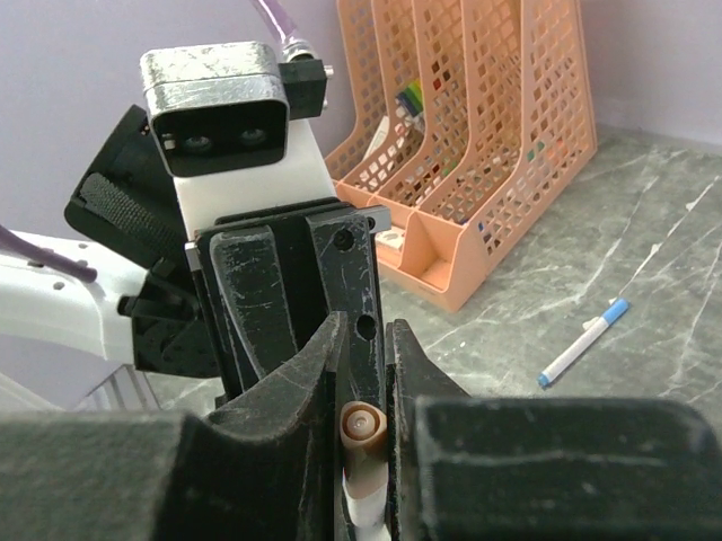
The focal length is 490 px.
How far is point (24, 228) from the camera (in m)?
0.614
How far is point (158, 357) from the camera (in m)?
0.293
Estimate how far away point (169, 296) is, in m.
0.277
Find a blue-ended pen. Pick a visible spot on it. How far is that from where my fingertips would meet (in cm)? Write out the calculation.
Where the fingertips would meet: pixel (372, 330), depth: about 14.9 cm
Blue-ended pen: pixel (549, 374), depth: about 48.1 cm
Forward = object depth - fingertip depth = 48.1 - 14.9 = 33.2 cm
Right of the fingertips: about 16.2 cm
Down from the fingertips: about 8.6 cm
Distance = sqrt(forward^2 + right^2 + down^2) = sqrt(33.2^2 + 16.2^2 + 8.6^2) = 37.9 cm
